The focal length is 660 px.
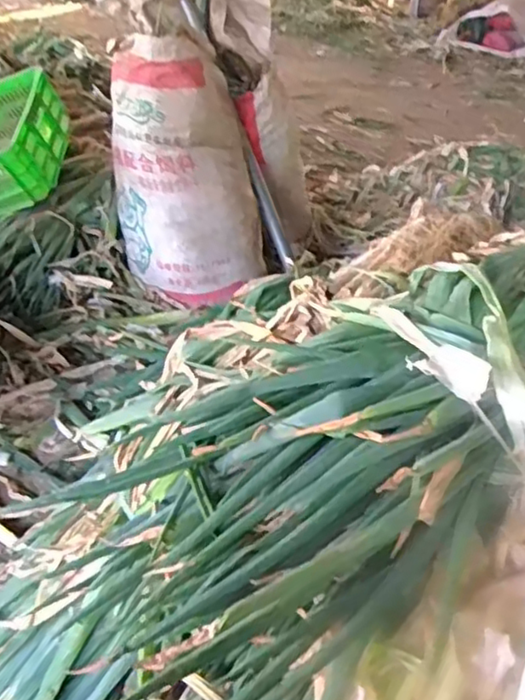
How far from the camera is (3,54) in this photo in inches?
97.28

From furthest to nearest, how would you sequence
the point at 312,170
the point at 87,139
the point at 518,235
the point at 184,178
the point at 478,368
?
the point at 312,170, the point at 87,139, the point at 184,178, the point at 518,235, the point at 478,368

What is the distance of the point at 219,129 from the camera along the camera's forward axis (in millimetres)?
1681

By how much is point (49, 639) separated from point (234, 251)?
105.9cm

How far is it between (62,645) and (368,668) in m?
0.453

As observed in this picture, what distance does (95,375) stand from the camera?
1.533 m

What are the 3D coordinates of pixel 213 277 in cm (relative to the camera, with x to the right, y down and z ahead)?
(-12.9, -19.5, 175.7)

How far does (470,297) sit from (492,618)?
1.121 feet

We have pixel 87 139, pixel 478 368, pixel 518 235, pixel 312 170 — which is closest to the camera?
pixel 478 368

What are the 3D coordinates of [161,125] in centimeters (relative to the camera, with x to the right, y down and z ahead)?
(-24.6, -54.5, 158.6)

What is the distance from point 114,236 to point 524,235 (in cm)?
117.3

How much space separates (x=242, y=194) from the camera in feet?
5.807

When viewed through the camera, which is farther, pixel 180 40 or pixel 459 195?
pixel 459 195

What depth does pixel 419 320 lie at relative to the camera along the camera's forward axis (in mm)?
776

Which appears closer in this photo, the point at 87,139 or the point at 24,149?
the point at 24,149

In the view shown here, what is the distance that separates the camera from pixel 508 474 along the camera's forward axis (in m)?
0.660

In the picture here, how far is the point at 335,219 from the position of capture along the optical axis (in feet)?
7.544

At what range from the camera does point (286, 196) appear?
79.99 inches

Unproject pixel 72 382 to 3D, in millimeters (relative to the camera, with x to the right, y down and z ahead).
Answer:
(-426, 73, 1497)

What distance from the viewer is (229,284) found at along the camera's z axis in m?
1.766

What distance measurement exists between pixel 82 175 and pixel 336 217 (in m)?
0.926

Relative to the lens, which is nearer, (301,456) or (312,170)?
(301,456)

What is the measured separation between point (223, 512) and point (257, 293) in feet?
2.390
